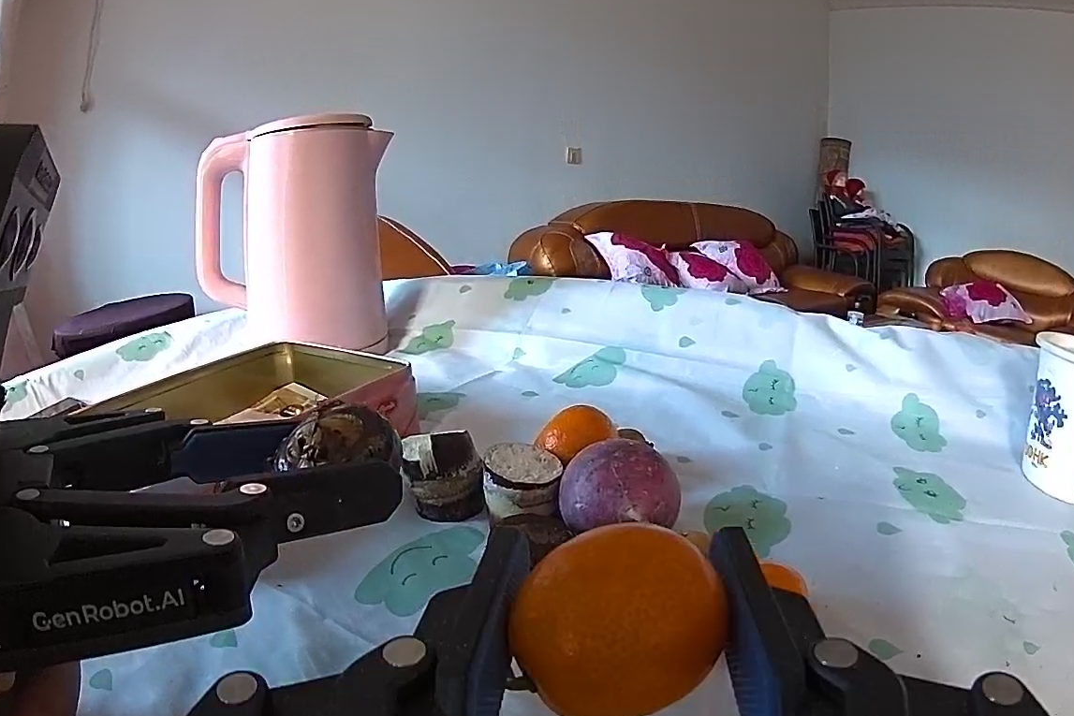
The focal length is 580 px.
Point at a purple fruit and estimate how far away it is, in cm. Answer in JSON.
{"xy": [615, 482], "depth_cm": 22.9}
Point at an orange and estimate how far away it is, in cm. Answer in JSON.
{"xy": [620, 617], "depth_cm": 8.7}
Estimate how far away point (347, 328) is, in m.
0.472
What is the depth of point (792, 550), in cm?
24.8
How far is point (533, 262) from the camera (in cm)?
266.9
